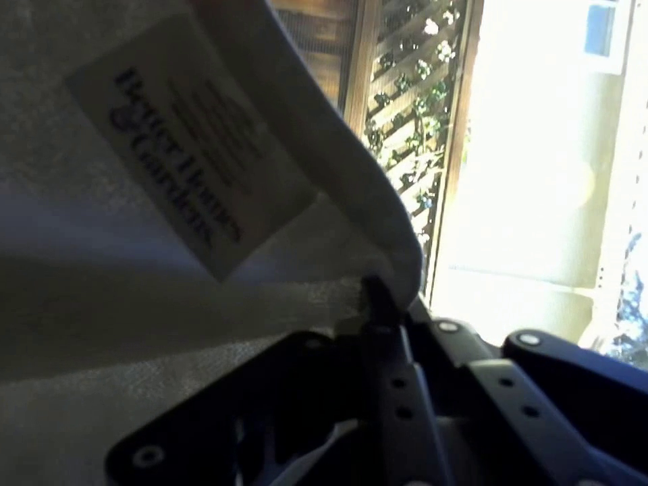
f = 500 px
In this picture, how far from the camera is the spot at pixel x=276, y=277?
The camera sees the spot at pixel x=276, y=277 at a depth of 6.1 in.
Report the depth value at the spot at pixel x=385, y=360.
Looking through the camera, the spot at pixel x=385, y=360 is about 4.3 in away.
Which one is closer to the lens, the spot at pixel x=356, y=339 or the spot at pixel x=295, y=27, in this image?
Of the spot at pixel x=295, y=27 and the spot at pixel x=356, y=339, the one nearer the lens is the spot at pixel x=356, y=339.
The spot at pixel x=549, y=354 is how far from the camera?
Seen from the camera, the spot at pixel x=549, y=354 lies at a depth of 4.6 in.
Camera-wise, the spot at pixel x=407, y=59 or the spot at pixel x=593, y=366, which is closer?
Between the spot at pixel x=407, y=59 and the spot at pixel x=593, y=366, the lens is nearest to the spot at pixel x=593, y=366.
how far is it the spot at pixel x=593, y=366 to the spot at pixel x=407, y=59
The distance from the spot at pixel x=593, y=366 to the spot at pixel x=407, y=59 is 60.1 in.
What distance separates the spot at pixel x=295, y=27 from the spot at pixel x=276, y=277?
The 3D distance between the spot at pixel x=295, y=27 and the spot at pixel x=276, y=277 comes to 56.4 in.
